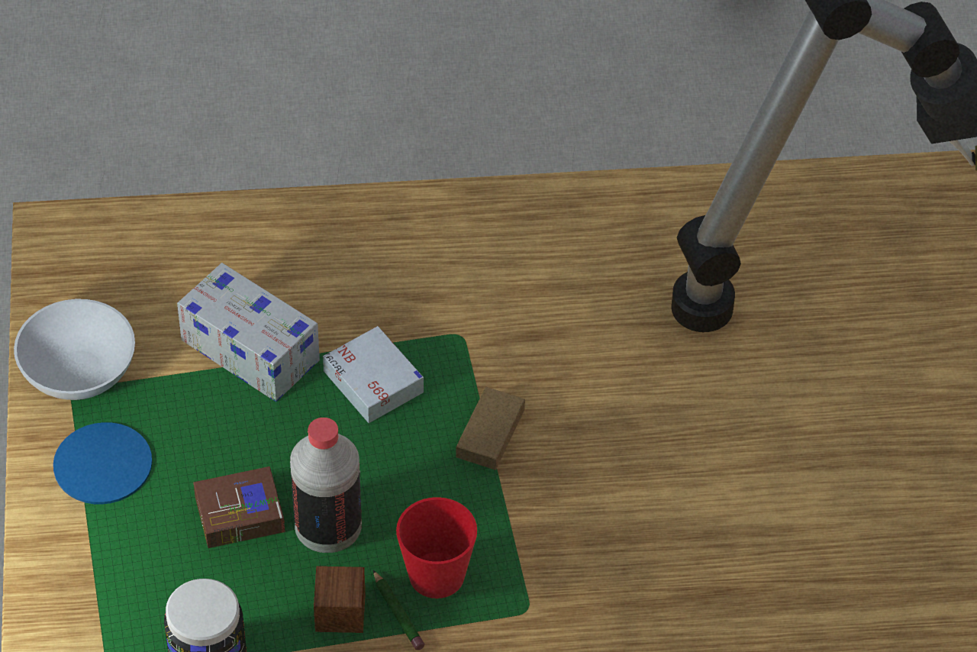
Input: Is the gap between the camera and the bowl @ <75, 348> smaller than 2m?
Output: no
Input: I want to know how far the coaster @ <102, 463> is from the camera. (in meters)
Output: It's 3.02m away.
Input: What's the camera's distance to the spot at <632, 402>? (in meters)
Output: 3.09m.
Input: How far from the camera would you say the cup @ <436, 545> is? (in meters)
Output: Depth: 2.95m.
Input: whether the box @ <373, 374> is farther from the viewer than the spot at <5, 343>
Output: no
